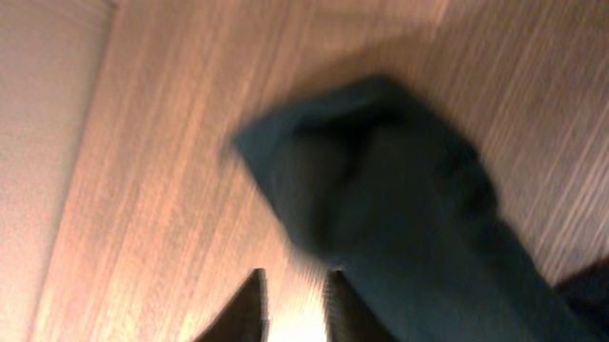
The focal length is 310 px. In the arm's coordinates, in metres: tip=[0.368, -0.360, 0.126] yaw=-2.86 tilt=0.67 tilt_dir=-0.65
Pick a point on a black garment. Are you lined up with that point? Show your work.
Black garment: pixel (354, 221)
Going straight down, the gripper lands at: (384, 237)
Offset right in the image: about -0.019 m
Offset up in the image: about 0.012 m
Image right, in the arm's axes = (cos(yaw), sin(yaw)) = (cos(-2.86), sin(-2.86)) = (-0.961, -0.278)
Image up, in the arm's axes = (-sin(yaw), cos(yaw)) = (0.278, -0.961)
Move = offset right * image right + offset up * image up = -0.019 * (-0.961, -0.278) + 0.012 * (0.278, -0.961) = (0.022, -0.006) m
Goal = tip + move = (0.368, -0.360) + (0.022, -0.006) = (0.390, -0.366) m
Length of the move = sqrt(0.022^2 + (-0.006)^2) = 0.023 m
Lined up (within 0.02 m)? 0.023 >= 0.02, so no
